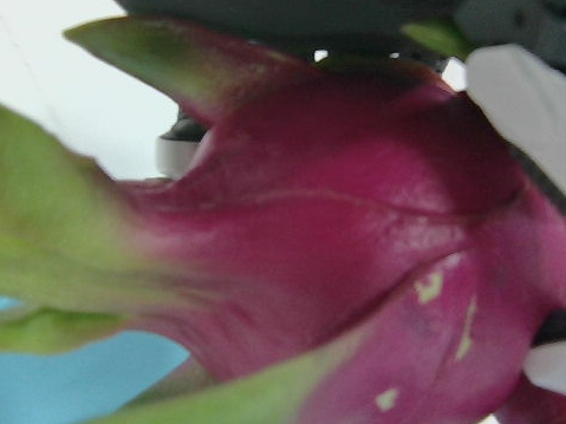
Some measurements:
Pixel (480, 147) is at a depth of 4.0 in.
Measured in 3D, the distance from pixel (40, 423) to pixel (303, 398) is 9.6 in.
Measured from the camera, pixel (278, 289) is 3.7 in away.
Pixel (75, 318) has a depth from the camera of 4.1 in.
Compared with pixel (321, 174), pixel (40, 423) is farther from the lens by 7.6 in.
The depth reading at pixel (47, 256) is 3.4 in.
